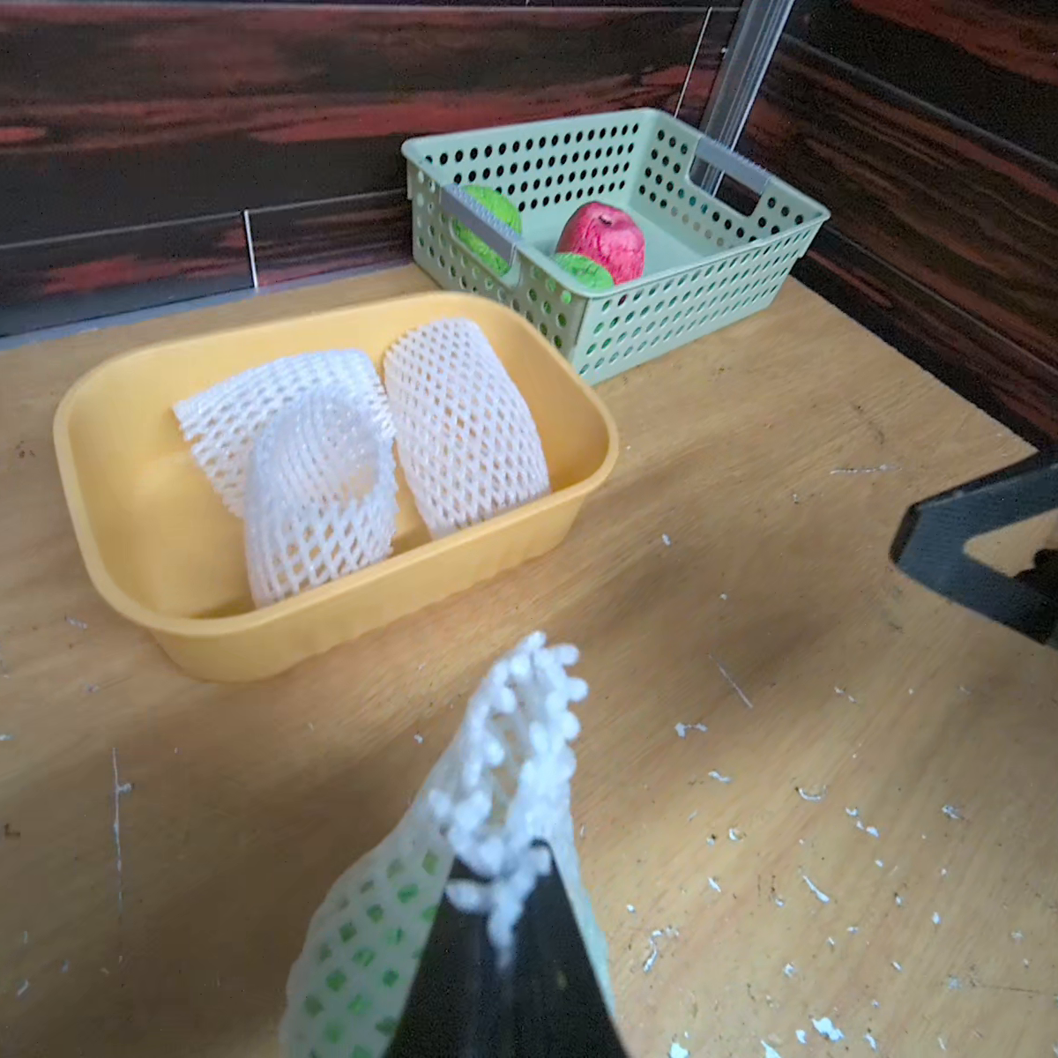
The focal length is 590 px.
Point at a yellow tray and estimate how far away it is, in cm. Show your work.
Location: (157, 526)
Edges: (85, 565), (556, 353)
Size in the image = sqrt((556 - 85)**2 + (565 - 353)**2) = 517 px
Actual size ~ 24.6 cm
Depth = focal length * actual size / size in the image = 590 * 24.6 / 517 = 28.1 cm
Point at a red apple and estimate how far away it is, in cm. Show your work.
Location: (604, 233)
Edges: (569, 221), (644, 259)
Size in the image = sqrt((644 - 569)**2 + (259 - 221)**2) = 84 px
Actual size ~ 6.1 cm
Depth = focal length * actual size / size in the image = 590 * 6.1 / 84 = 42.8 cm
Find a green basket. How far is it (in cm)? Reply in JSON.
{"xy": [622, 160], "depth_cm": 57.0}
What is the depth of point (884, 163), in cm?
53.6
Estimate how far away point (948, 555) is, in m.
0.144
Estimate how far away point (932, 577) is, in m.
0.146
